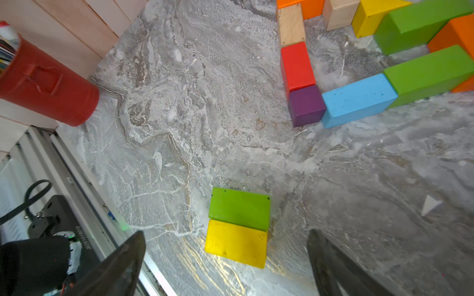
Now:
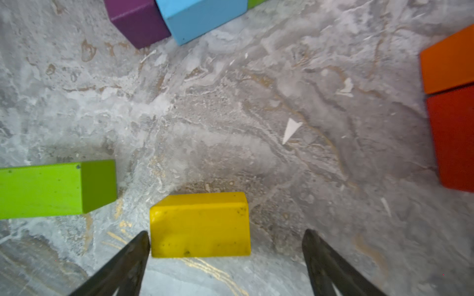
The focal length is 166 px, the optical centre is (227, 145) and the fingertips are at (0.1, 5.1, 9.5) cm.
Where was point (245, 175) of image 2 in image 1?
[383, 234]
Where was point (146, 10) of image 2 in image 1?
[319, 111]
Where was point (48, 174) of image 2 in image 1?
[248, 197]
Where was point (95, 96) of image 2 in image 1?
[261, 152]
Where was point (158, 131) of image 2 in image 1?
[305, 183]
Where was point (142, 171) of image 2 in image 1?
[290, 210]
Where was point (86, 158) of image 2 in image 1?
[250, 191]
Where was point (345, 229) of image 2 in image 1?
out of view
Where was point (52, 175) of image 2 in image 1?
[251, 199]
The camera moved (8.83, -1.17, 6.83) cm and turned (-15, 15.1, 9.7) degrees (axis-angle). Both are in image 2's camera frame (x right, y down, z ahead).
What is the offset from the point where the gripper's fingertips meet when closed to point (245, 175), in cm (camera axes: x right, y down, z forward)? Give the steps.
Same point in image 1: (383, 234)
Lens distortion: small
Corrected for the turn = (383, 234) rotated by (15, -15.1, -9.7) degrees = (315, 157)
Disparity in x = 315 - 245 = 70 px
Pixels from centre = 315 - 227 = 88 px
Depth = (focal length * move right - pixels from centre * move ahead) / disparity = (166 * 8.83 - 88 * 6.83) / 70 = (1465.78 - 601.04) / 70 = 864.74 / 70 = 12.4 cm
Right of the camera = (x - centre x) * depth / focal length = (245 - 227) * 12.4 / 166 = 1.3 cm
Down from the camera = (y - centre y) * depth / focal length = (175 - 145) * 12.4 / 166 = 2.2 cm
From the fingertips = (right, down, depth) - fingertips = (1.3, 2.2, 12.4) - (0.1, 5.1, 9.5) = (1.2, -2.9, 2.9) cm
If I closed now, would that point be between the fingertips? no
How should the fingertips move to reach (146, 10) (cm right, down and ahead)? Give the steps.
Same point in image 1: (319, 111)
Lens distortion: small
Corrected for the turn = (319, 111) rotated by (15, -15.1, -9.7) degrees = (264, 56)
Disparity in x = 264 - 146 = 118 px
Pixels from centre = 264 - 227 = 37 px
Depth = (focal length * move right - pixels from centre * move ahead) / disparity = (166 * 8.83 - 37 * 6.83) / 118 = (1465.78 - 252.71) / 118 = 1213.07 / 118 = 10.3 cm
Right of the camera ~ -5.0 cm
Down from the camera ~ -7.9 cm
From the fingertips = (right, down, depth) - fingertips = (-5.0, -7.9, 10.3) - (0.1, 5.1, 9.5) = (-5.1, -13.0, 0.8) cm
If I closed now, would that point be between the fingertips? no
